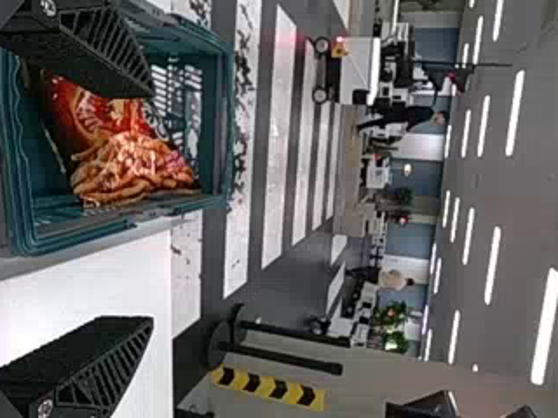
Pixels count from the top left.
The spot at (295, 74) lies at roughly 3.7 m from the camera.
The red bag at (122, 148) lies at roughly 0.4 m from the camera.
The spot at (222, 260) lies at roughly 2.6 m from the camera.
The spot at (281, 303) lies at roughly 4.1 m from the camera.
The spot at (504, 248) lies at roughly 5.4 m from the camera.
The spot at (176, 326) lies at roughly 2.2 m from the camera.
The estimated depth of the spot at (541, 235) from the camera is 4.1 m.
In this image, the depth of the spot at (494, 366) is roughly 5.1 m.
